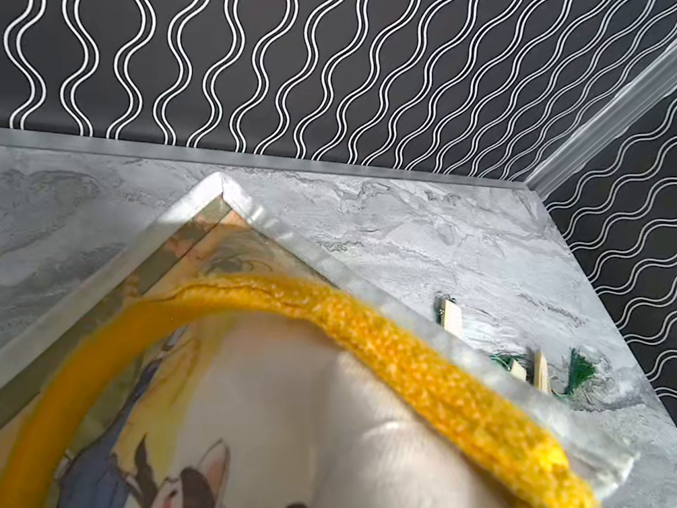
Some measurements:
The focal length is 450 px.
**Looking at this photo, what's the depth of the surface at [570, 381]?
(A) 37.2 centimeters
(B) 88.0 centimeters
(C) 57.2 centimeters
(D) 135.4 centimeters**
C

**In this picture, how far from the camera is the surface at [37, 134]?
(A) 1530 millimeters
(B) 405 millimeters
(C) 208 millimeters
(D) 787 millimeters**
B

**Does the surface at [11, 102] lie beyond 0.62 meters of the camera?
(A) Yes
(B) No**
B

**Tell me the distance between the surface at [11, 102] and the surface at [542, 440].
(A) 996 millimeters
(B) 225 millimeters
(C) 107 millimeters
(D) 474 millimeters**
D

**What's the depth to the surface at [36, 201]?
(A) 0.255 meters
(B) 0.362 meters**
B

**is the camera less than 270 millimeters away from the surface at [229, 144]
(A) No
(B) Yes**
A

